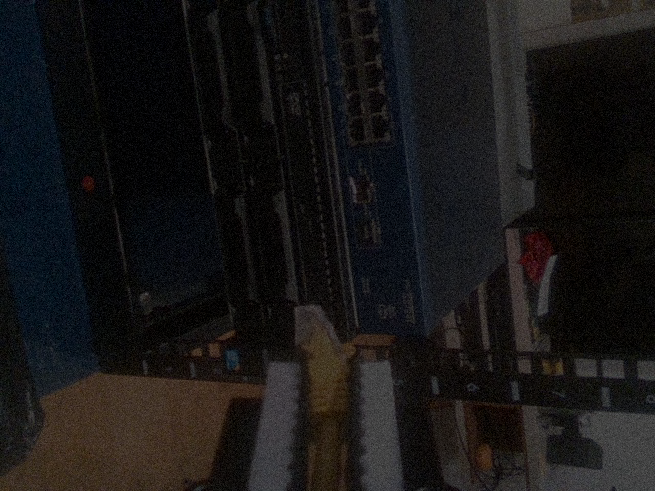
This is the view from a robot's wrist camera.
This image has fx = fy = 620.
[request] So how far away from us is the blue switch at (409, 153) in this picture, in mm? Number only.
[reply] 355
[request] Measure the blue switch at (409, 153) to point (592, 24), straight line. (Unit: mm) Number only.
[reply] 2643
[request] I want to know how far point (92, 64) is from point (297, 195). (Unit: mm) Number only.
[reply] 195
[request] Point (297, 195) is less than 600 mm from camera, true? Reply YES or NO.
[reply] YES
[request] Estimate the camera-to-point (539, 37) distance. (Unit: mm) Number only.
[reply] 2711
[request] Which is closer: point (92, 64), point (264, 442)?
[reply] point (264, 442)
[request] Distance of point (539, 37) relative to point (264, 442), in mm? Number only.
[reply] 2900
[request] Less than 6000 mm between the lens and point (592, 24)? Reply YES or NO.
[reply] YES
